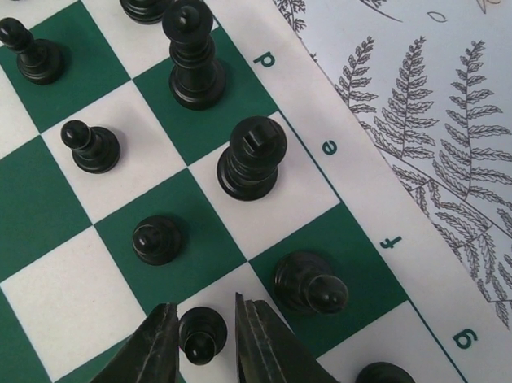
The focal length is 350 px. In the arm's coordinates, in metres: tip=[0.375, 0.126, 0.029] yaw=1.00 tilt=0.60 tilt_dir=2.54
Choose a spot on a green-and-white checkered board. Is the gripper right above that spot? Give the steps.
Green-and-white checkered board: pixel (11, 290)
Going straight down, the gripper lands at: (213, 314)
Offset right in the image ≈ -0.067 m
Offset up in the image ≈ 0.007 m
Image right, in the arm's axes = (cos(yaw), sin(yaw)) = (cos(1.00), sin(1.00)) = (0.540, 0.841)
Image up, in the arm's axes = (-sin(yaw), cos(yaw)) = (-0.841, 0.540)
Move = offset right * image right + offset up * image up = -0.067 * (0.540, 0.841) + 0.007 * (-0.841, 0.540) = (-0.042, -0.053) m
Target = tip + move = (0.375, 0.126) + (-0.042, -0.053) = (0.333, 0.073) m
Distance to move = sqrt((-0.042)^2 + (-0.053)^2) = 0.068 m
Lined up (within 0.02 m)? 0.068 >= 0.02, so no
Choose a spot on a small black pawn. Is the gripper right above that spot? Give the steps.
Small black pawn: pixel (38, 58)
Going straight down, the gripper lands at: (213, 314)
Offset right in the image ≈ -0.057 m
Offset up in the image ≈ 0.082 m
Image right, in the arm's axes = (cos(yaw), sin(yaw)) = (cos(1.00), sin(1.00)) = (0.540, 0.841)
Image up, in the arm's axes = (-sin(yaw), cos(yaw)) = (-0.841, 0.540)
Move = offset right * image right + offset up * image up = -0.057 * (0.540, 0.841) + 0.082 * (-0.841, 0.540) = (-0.100, -0.004) m
Target = tip + move = (0.375, 0.126) + (-0.100, -0.004) = (0.275, 0.122) m
Distance to move = sqrt((-0.100)^2 + (-0.004)^2) = 0.100 m
Lined up (within 0.02 m)? 0.100 >= 0.02, so no
